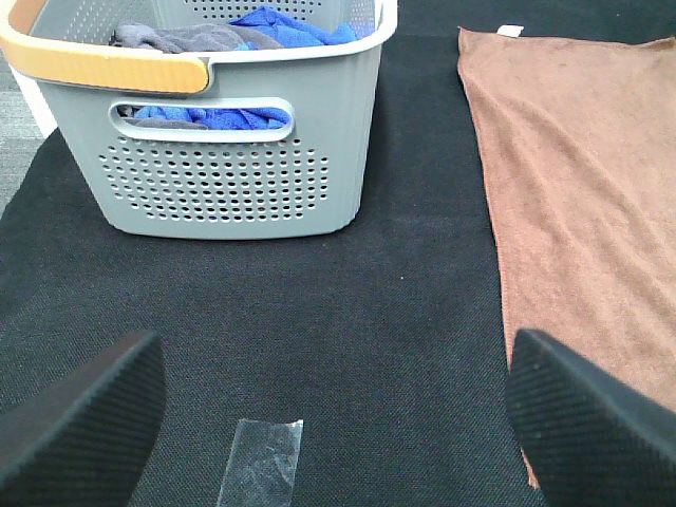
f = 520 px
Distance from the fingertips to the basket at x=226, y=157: 11 inches.
